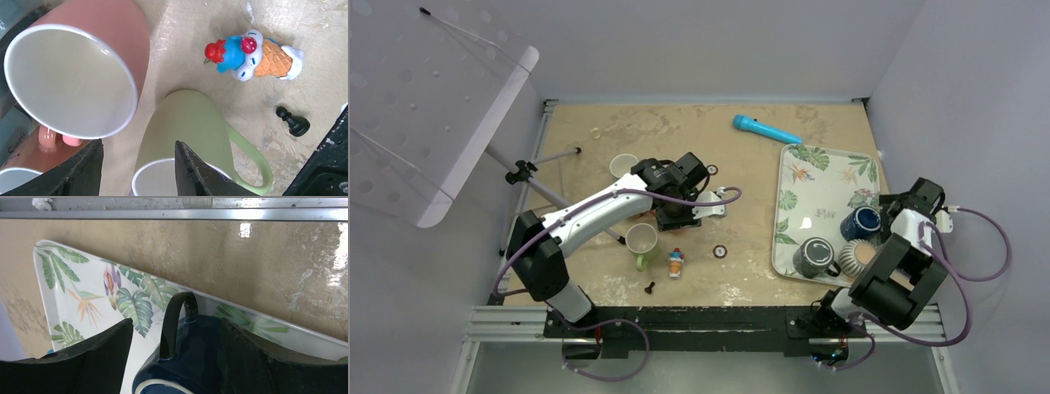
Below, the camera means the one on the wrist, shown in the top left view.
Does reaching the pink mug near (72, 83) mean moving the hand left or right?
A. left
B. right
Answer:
A.
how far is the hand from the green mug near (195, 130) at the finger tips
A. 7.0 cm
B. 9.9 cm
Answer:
A.
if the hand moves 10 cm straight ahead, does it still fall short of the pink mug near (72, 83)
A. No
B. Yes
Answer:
A.
